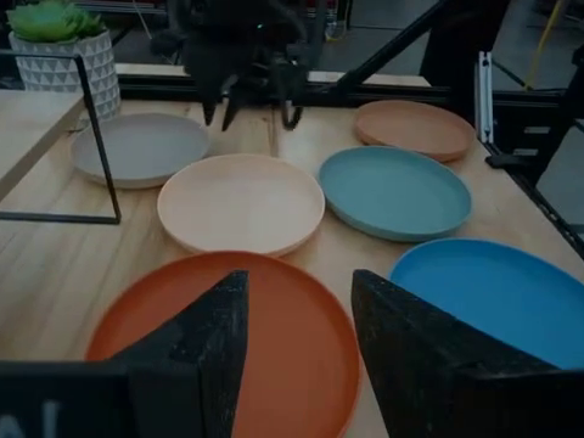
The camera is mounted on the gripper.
Input: In the tool frame, what's the up-or-down component of the offset to the orange plate at pixel <293, 335> from the tool axis? [inches] Count down as positive.
Output: 5.5
Input: Is the orange plate at pixel <293, 335> still farther away than 5in along the line the tool tip is pointing? (Y/N)
Output: Y
